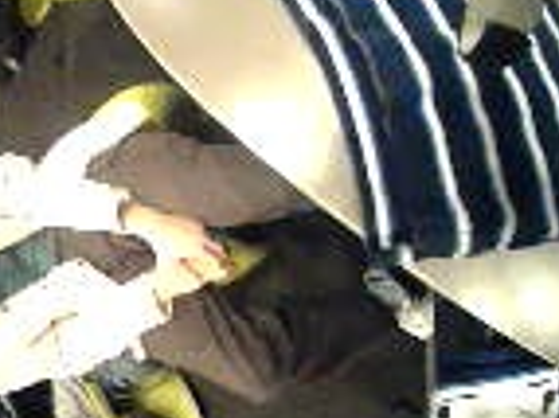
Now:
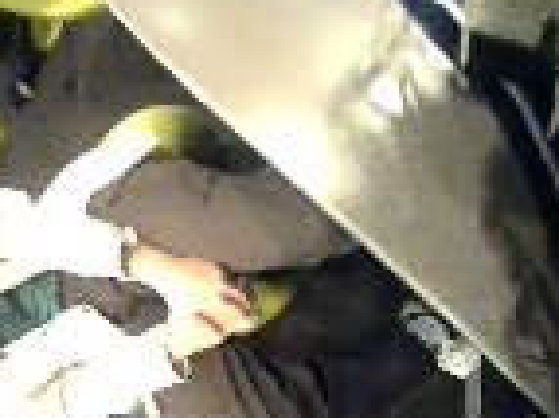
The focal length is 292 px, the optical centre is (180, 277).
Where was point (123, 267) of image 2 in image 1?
[119, 221]
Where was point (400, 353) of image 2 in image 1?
[363, 311]
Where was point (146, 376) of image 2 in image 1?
[134, 321]
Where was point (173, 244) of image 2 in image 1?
[162, 202]
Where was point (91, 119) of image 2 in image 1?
[81, 92]
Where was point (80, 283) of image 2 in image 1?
[75, 238]
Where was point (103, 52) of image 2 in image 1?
[94, 31]
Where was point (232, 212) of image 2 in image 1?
[212, 176]
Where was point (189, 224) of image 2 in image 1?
[174, 185]
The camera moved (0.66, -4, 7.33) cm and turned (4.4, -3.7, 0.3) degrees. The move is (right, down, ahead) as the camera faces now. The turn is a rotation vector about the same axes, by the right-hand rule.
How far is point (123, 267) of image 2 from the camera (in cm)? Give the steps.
In image 1: (119, 221)
Lens distortion: small
Corrected for the turn = (119, 221) rotated by (-4.4, 3.7, -0.3) degrees = (139, 245)
Parallax in y = 245 - 267 = -22 px
Pixels from centre = 245 - 277 = -32 px
Depth = (focal length * move down - pixels from centre * move ahead) / parallax = (292 * (-4) - (-32) * 7.33) / (-22) = (-1168 - (-234.56)) / (-22) = -933.44 / (-22) = 42.4 cm
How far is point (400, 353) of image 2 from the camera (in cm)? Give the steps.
In image 1: (363, 311)
Lens distortion: too large to triangulate
Estimated depth: about 48.6 cm
